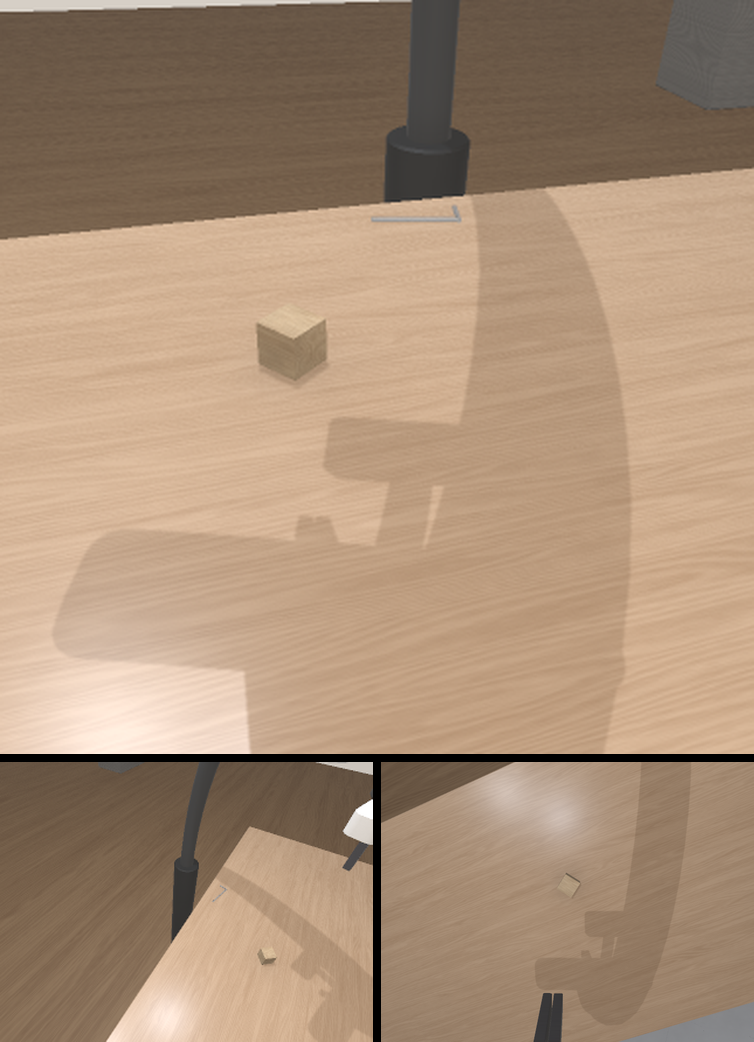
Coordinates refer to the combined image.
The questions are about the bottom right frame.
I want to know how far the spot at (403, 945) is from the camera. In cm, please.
49.8 cm from the camera.
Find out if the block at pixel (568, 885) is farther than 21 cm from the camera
Yep.
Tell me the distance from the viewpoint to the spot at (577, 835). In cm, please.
Estimated at 43.7 cm.
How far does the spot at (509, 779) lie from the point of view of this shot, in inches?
16.5 in, roughly.
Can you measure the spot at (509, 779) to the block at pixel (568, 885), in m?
Around 0.222 m.
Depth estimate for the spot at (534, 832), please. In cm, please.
It's about 43.8 cm away.
